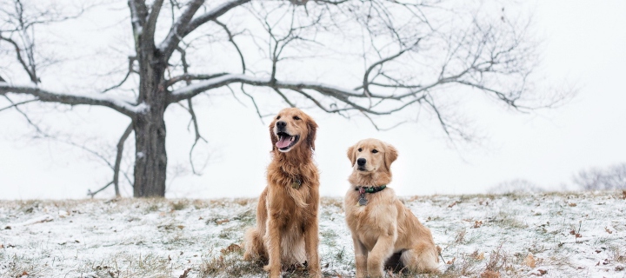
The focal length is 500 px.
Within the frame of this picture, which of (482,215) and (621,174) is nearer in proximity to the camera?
(482,215)

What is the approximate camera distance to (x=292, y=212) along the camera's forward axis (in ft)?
14.8

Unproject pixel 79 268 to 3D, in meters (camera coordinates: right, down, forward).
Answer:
(-2.15, 1.20, 4.57)

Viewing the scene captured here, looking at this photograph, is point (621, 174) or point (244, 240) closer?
point (244, 240)

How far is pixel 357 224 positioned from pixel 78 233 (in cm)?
436

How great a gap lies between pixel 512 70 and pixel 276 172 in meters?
8.74

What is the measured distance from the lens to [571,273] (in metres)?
4.29

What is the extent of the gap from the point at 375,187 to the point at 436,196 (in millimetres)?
4929

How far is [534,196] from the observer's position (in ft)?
27.8

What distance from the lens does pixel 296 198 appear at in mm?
4438

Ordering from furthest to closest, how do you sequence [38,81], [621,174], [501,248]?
[621,174]
[38,81]
[501,248]

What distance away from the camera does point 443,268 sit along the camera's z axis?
15.3 feet

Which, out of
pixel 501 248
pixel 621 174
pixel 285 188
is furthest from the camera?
pixel 621 174

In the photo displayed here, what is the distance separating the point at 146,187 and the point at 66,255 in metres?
6.87

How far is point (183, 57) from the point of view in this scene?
14.2m

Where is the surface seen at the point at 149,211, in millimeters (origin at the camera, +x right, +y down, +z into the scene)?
(-2725, 1207, 8234)

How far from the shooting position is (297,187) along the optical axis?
450cm

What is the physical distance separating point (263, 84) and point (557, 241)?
319 inches

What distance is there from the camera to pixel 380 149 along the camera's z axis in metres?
4.64

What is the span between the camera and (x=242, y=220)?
747cm

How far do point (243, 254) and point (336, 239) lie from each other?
1.35m

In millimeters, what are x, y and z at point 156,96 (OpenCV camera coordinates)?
(-3902, -1048, 12312)
